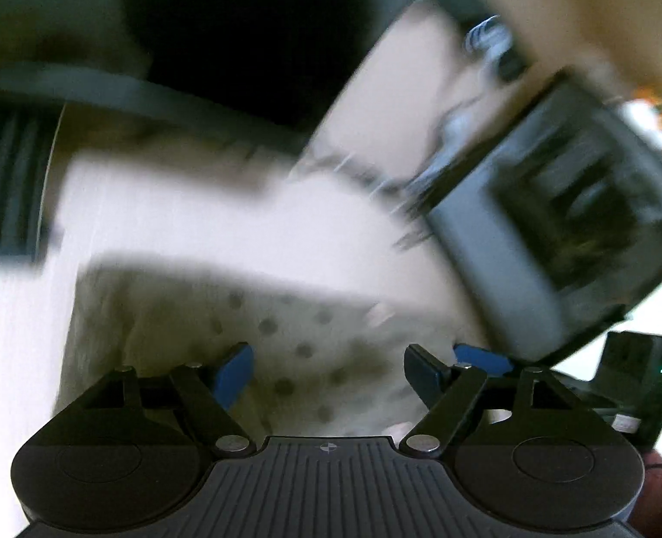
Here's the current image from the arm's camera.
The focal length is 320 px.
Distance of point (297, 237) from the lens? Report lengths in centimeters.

32.3 centimeters

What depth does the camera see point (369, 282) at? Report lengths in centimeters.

35.0 centimeters

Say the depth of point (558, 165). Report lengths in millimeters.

373 millimeters

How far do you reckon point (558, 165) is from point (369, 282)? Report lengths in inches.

13.8 inches

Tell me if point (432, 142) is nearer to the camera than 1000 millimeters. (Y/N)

Y

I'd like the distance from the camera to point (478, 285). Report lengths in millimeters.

476 millimeters

